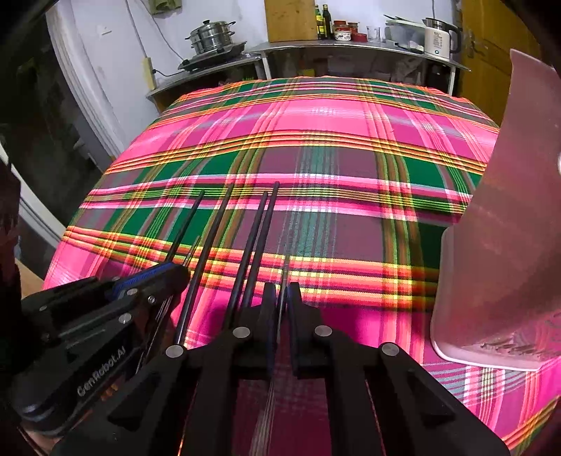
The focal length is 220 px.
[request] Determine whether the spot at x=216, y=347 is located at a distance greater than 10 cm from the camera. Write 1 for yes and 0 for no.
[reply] 0
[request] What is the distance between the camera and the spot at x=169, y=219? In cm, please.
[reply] 18.1
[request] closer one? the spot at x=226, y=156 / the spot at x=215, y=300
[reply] spot at x=215, y=300
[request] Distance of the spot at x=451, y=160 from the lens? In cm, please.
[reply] 16.3
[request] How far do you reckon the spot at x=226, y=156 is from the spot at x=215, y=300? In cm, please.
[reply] 15.1
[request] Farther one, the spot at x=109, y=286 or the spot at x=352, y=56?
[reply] spot at x=352, y=56
